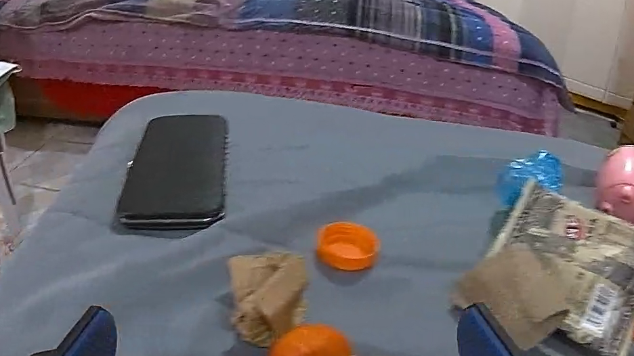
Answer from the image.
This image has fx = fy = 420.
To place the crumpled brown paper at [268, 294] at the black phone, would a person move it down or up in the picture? up
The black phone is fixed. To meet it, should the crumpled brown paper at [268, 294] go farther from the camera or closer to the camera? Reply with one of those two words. farther
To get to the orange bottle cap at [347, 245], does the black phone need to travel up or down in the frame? down
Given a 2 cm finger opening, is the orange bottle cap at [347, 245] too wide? Yes.
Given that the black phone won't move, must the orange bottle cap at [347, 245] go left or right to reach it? left
